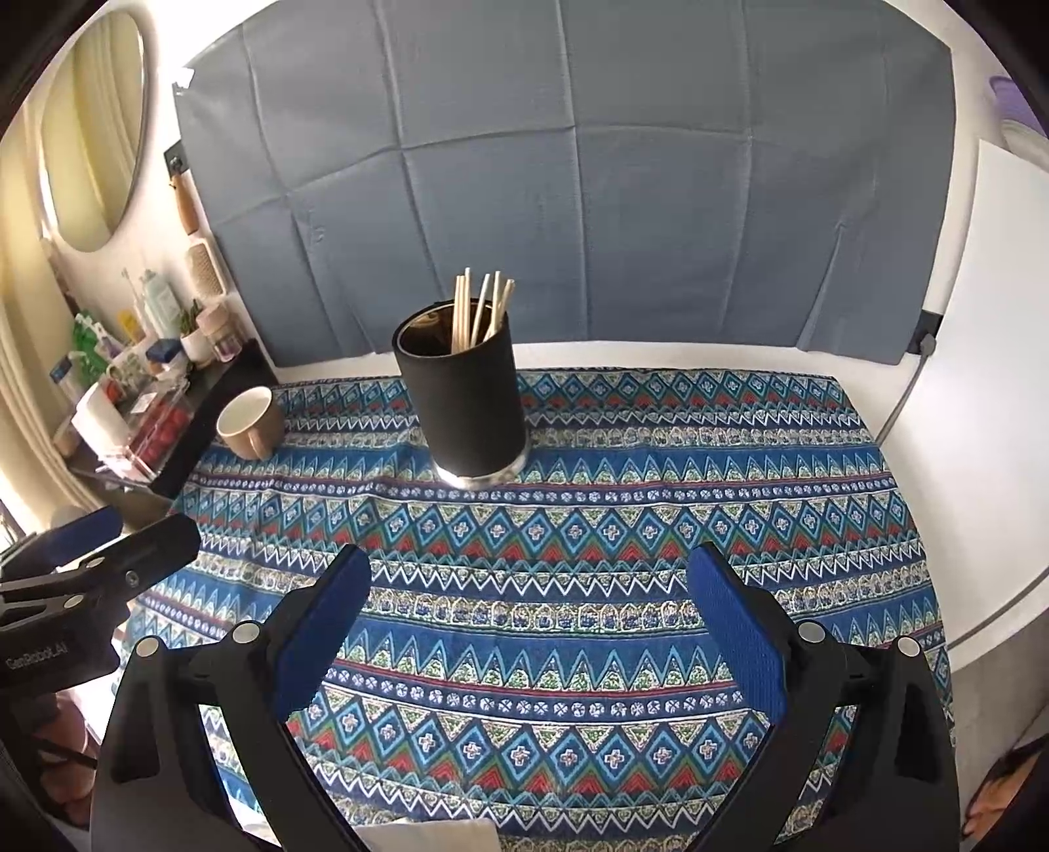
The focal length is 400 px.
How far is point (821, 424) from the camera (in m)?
0.42
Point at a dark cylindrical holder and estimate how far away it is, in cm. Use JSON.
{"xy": [464, 398], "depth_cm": 34.2}
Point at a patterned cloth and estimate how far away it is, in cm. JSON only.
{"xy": [530, 670], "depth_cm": 28.3}
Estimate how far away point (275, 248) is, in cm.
48.1
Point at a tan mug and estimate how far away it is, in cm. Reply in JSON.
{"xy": [249, 415], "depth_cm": 48.2}
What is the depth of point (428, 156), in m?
0.38
